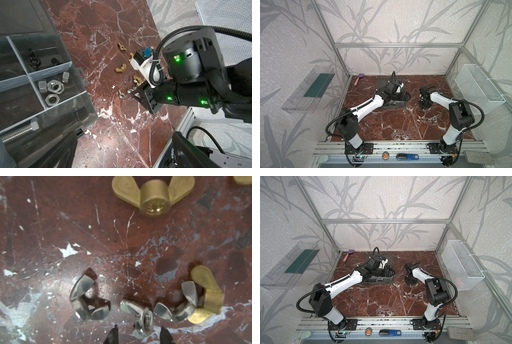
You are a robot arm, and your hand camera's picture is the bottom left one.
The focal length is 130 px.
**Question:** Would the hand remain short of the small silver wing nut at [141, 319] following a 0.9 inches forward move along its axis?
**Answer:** No

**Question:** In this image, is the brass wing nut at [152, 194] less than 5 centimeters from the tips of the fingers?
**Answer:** No

